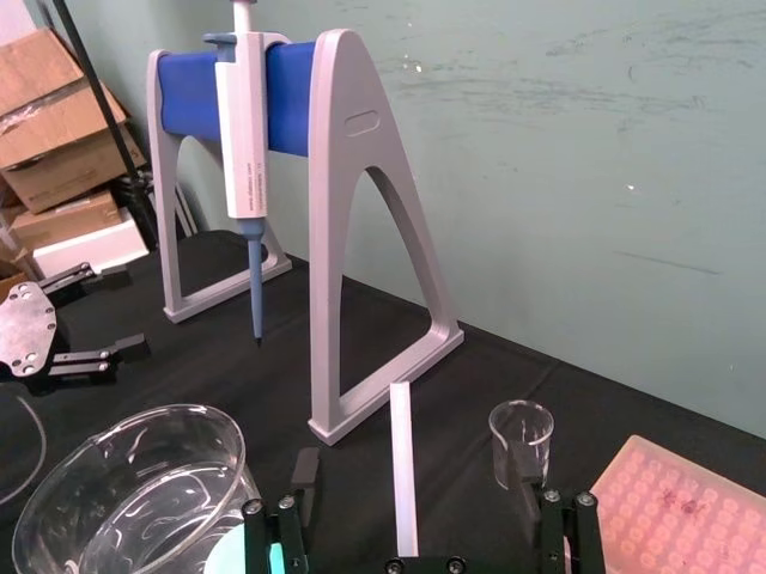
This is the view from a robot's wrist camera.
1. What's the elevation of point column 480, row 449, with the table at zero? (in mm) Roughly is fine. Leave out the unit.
0
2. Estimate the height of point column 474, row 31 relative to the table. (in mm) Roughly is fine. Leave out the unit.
236
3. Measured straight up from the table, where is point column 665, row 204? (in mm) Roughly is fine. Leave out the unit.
45
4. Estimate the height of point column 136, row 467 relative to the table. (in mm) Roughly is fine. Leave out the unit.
95
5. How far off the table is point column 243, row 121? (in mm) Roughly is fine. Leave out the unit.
229
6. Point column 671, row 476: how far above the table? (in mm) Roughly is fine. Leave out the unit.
54
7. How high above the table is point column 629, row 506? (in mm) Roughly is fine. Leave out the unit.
51
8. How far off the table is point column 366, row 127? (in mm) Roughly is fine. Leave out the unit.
218
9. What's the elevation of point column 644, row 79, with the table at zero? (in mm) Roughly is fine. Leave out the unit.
179
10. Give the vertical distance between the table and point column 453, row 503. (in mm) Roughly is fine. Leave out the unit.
0
